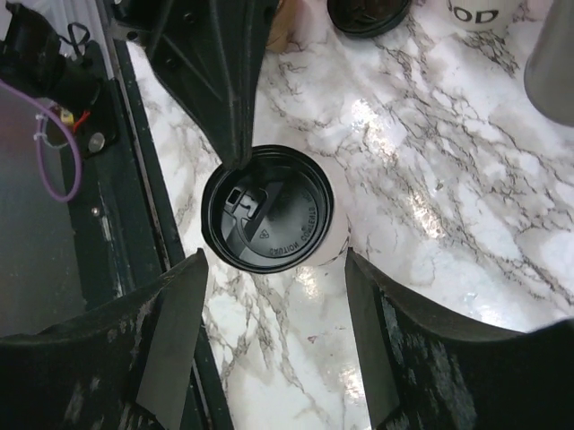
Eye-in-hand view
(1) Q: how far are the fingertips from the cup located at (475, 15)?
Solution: 0.31m
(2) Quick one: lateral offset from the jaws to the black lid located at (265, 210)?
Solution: 0.01m left
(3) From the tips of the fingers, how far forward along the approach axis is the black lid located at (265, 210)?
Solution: 0.08m
